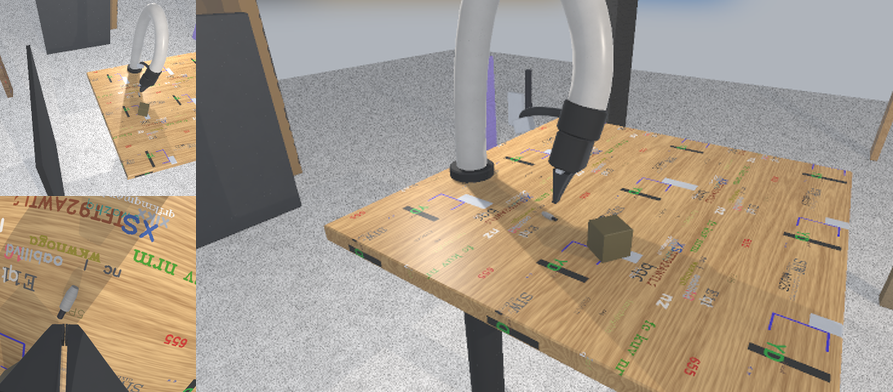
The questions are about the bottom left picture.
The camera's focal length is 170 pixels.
If you measured straight from pixel (29, 331) to pixel (168, 197) with a ruler, what would you get? Answer: I get 0.177 m.
If you measured straight from pixel (139, 245) to the plug at (68, 301) with a ruler, what would you get? Answer: I get 0.072 m.
If you measured straight from pixel (132, 224) to pixel (18, 349) with a ruler, what would you get? Answer: I get 0.171 m.
If you measured straight from pixel (160, 379) to pixel (96, 330) with a ruler, what would you get? Answer: I get 0.099 m.
Which lies at a shorter distance from the camera: pixel (132, 224) or pixel (96, 330)? Answer: Closer: pixel (132, 224)
